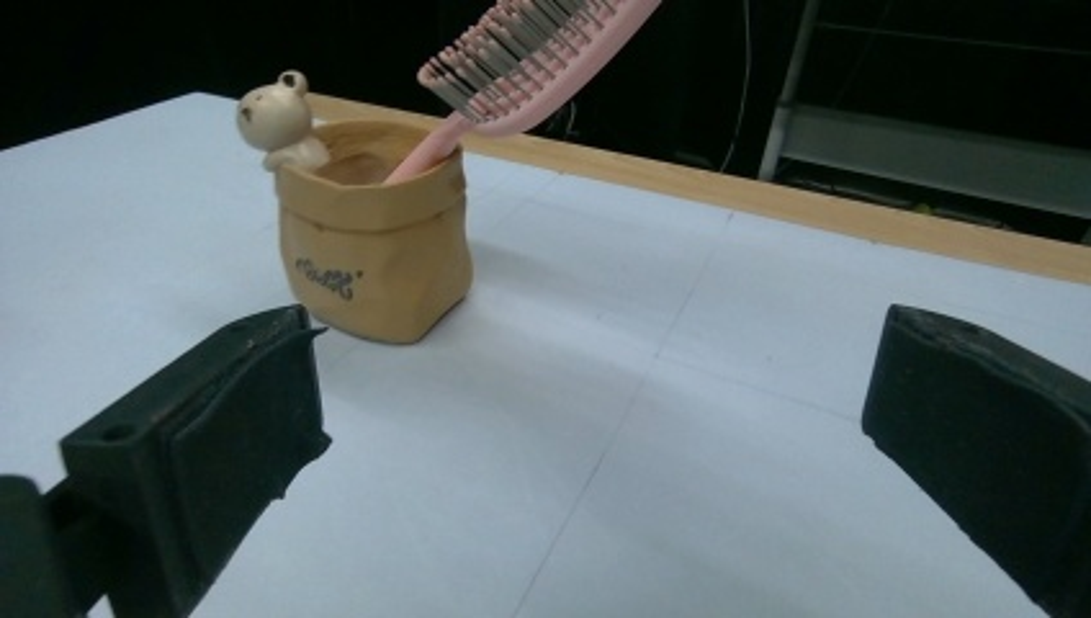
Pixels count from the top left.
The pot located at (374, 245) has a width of 7.6 cm.
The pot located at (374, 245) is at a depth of 21.7 cm.
